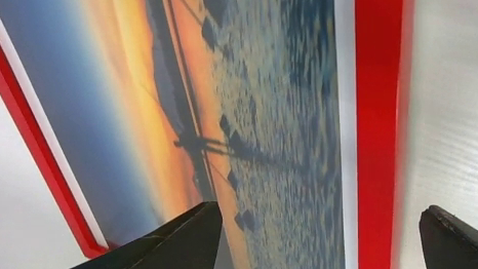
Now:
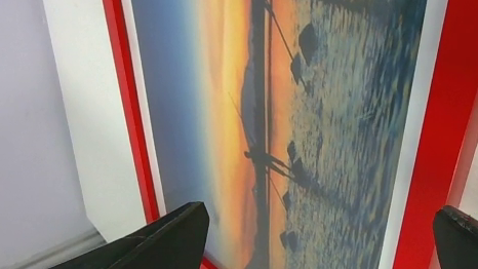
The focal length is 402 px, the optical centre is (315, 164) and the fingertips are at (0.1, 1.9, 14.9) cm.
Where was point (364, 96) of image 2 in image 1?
[288, 44]
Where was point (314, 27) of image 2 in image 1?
out of view
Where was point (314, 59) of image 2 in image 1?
[225, 18]
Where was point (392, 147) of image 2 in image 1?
[329, 89]
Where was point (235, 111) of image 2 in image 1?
[152, 100]
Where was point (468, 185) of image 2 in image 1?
[410, 122]
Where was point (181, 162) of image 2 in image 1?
[106, 176]
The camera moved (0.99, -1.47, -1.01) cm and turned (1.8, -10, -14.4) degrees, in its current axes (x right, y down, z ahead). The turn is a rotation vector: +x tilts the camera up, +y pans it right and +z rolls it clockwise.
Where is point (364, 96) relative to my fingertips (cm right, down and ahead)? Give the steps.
Match in image 1: (288, 44)
Lens distortion: small
Without the rotation = (288, 44) rotated by (-1.8, 10, 14.4) degrees = (387, 62)
Disparity in y = 62 - 96 = -34 px
Pixels from centre = 62 - 164 = -102 px
Depth = (focal length · move down - pixels from centre · move ahead) / disparity = (402 · (-1.47) - (-102) · (-1.01)) / (-34) = (-590.94 - 103.02) / (-34) = -693.96 / (-34) = 20.4 cm
Right of the camera = (x - centre x) · depth / focal length = (364 - 315) · 20.4 / 402 = 2.5 cm
Down from the camera = (y - centre y) · depth / focal length = (96 - 164) · 20.4 / 402 = -3.5 cm
Offset = (right, down, depth) - fingertips = (2.5, -3.5, 20.4) - (0.1, 1.9, 14.9) = (2.4, -5.4, 5.5) cm
If I closed now, would that point be between the fingertips? no
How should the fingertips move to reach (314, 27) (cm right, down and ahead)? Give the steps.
Match in image 1: out of view, so can't triangulate
Estimated depth ≈ 21.5 cm
Right of the camera = (x - centre x) · depth / focal length = (314 - 315) · 21.5 / 402 = -0.1 cm
Down from the camera = (y - centre y) · depth / focal length = (27 - 164) · 21.5 / 402 = -7.3 cm
Offset = (right, down, depth) - fingertips = (-0.1, -7.3, 21.5) - (0.1, 1.9, 14.9) = (-0.2, -9.2, 6.6) cm
If I closed now, would that point be between the fingertips? no
